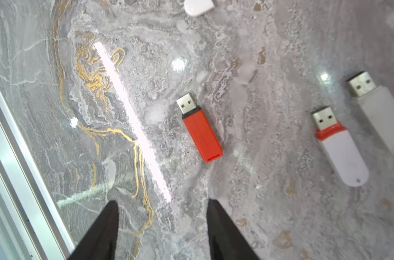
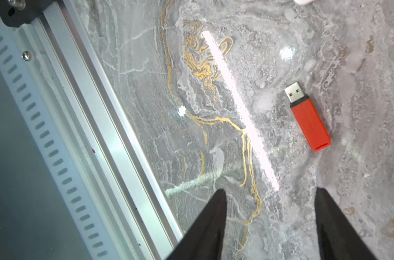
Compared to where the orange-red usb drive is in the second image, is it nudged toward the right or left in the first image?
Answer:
Left.
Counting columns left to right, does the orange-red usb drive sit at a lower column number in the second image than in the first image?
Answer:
No.
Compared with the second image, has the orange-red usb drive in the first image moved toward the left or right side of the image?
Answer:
Left.
